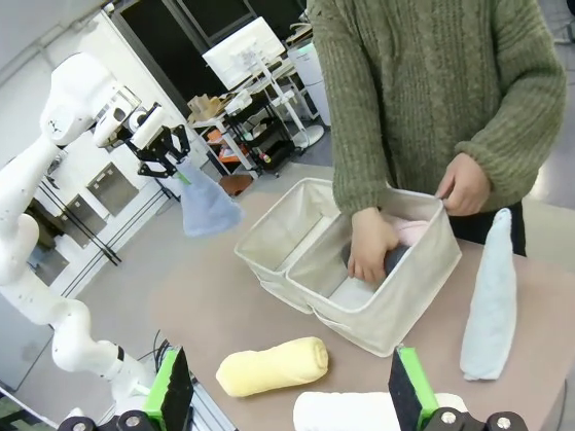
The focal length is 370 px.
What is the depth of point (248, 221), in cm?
125.9
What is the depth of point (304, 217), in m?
1.00
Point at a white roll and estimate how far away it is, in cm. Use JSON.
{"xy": [342, 419], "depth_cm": 53.9}
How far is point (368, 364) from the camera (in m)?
0.67
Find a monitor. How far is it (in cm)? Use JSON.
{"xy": [257, 38], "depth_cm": 324.6}
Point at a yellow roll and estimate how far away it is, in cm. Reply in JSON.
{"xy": [296, 362], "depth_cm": 66.8}
